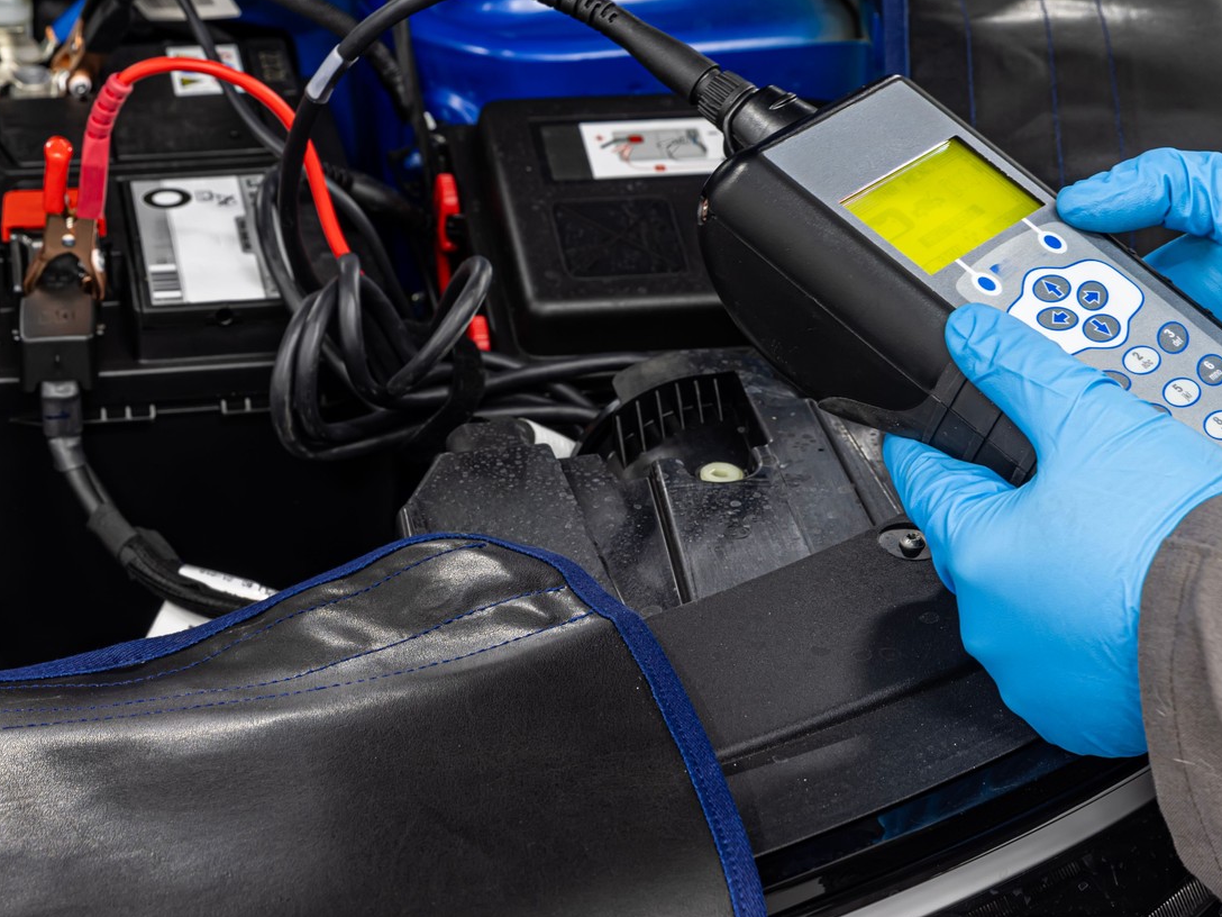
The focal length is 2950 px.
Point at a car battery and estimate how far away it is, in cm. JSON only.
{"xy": [131, 370], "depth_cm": 115.3}
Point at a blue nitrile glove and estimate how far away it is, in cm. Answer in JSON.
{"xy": [1059, 529], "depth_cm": 94.2}
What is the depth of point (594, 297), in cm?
119.3
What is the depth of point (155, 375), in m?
1.155
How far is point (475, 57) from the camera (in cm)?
133.5
